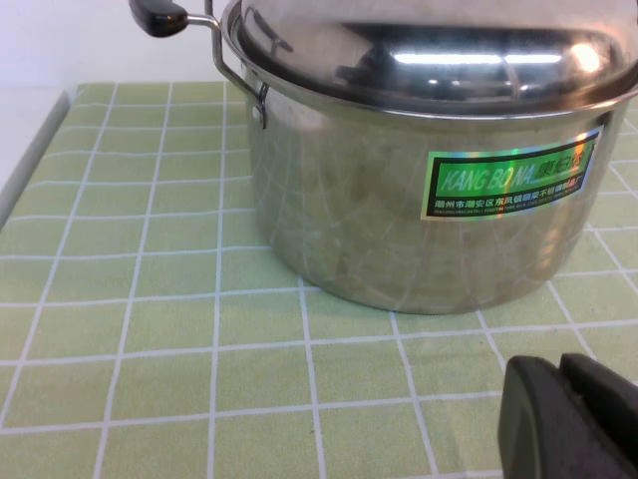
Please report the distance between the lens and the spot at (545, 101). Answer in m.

Approx. 0.265m.

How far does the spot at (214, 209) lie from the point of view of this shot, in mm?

Approx. 439mm.

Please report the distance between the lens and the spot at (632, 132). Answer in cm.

Approx. 52.5cm.

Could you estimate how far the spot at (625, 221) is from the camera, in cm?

Approx. 42.3cm.

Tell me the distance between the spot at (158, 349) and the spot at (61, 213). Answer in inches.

Approx. 6.4in.

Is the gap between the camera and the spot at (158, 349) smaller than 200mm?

No.

